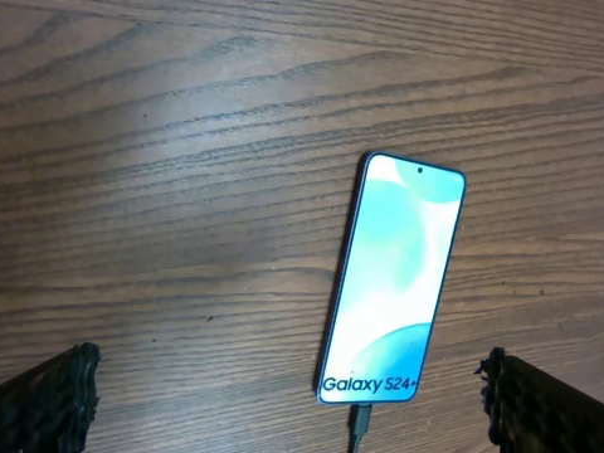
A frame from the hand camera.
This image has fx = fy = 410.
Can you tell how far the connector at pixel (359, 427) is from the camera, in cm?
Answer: I'd estimate 27.0 centimetres.
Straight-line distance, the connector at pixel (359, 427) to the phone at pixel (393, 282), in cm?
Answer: It's about 10.1 centimetres.
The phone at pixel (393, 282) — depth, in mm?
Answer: I'd say 254 millimetres.
